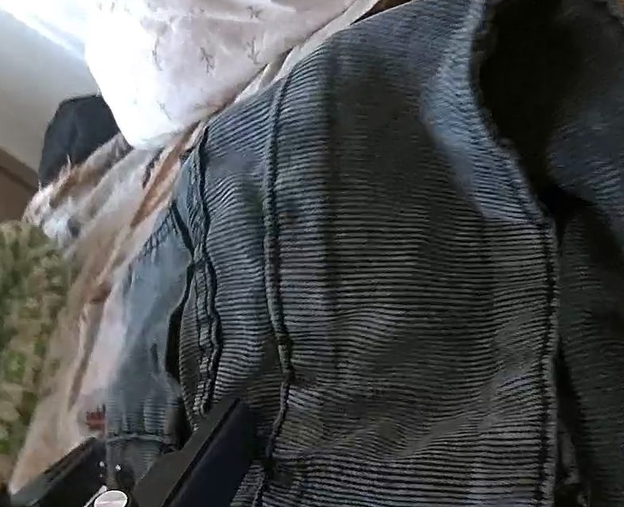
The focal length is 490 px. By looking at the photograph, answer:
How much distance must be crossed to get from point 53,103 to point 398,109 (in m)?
1.273

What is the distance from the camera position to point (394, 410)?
0.303 feet

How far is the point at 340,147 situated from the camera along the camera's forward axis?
105 millimetres

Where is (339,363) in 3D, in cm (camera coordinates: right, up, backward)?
(0.5, -2.3, -9.9)

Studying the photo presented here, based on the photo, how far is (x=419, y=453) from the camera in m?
0.084

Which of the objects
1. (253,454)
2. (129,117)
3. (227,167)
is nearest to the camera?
(253,454)

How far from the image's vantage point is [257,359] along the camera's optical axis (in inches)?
4.37

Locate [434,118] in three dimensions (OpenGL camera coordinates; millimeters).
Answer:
(25, 28, -96)

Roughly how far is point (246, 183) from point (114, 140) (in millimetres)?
594

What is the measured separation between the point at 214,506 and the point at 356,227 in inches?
2.55

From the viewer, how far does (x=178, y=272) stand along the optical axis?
16.7 centimetres

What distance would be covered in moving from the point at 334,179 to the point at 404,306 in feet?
0.102

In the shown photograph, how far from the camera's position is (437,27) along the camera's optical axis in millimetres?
91

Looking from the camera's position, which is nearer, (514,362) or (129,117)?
(514,362)

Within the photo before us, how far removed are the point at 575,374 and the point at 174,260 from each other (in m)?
0.138

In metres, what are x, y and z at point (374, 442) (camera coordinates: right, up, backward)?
(0.011, -0.037, -0.090)

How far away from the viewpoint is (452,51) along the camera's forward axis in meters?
0.087

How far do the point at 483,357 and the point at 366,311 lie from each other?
2.5 cm

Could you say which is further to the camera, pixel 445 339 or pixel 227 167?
pixel 227 167

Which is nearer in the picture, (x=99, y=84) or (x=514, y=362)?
(x=514, y=362)

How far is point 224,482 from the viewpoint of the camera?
92 mm

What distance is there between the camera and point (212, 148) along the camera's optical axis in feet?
0.455

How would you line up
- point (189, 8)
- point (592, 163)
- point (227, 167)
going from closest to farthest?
point (592, 163), point (227, 167), point (189, 8)
